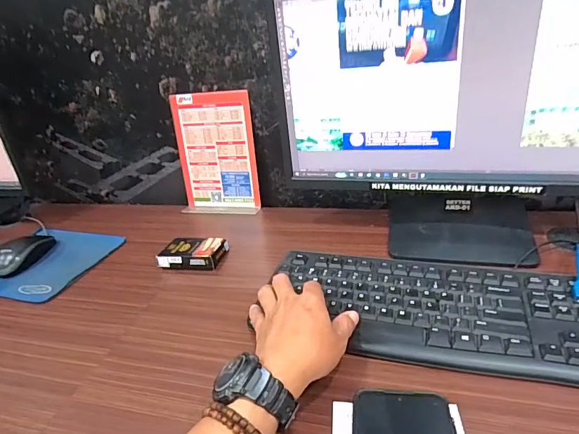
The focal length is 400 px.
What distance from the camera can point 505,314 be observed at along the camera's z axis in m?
0.416

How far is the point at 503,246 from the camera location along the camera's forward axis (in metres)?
0.539

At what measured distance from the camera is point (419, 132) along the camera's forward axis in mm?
531

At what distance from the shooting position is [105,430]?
0.370m

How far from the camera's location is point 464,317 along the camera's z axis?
41.9 cm

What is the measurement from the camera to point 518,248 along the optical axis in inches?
20.89

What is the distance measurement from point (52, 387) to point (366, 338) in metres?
0.329

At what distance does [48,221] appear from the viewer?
776 mm

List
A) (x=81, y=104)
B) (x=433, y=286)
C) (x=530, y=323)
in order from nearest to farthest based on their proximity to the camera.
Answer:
(x=530, y=323), (x=433, y=286), (x=81, y=104)

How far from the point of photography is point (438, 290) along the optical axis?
45.8 centimetres

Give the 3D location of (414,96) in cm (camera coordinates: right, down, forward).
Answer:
(16.0, -15.5, 51.3)

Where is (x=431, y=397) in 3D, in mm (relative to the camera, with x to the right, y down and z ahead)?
(121, 154, 341)

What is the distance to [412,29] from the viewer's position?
47.8 cm

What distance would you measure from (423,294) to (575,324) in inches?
5.68

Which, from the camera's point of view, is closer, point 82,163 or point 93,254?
point 93,254

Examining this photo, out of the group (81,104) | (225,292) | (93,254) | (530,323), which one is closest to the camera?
(530,323)

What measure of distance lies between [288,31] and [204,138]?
28.0 cm

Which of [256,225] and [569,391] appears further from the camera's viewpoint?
[256,225]

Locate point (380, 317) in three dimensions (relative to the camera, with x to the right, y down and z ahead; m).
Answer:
(0.099, 0.109, 0.434)

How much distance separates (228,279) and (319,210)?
238mm

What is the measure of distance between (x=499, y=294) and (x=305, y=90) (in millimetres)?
351

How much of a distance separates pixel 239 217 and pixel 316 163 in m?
0.210

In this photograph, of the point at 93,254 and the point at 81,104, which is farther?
the point at 81,104
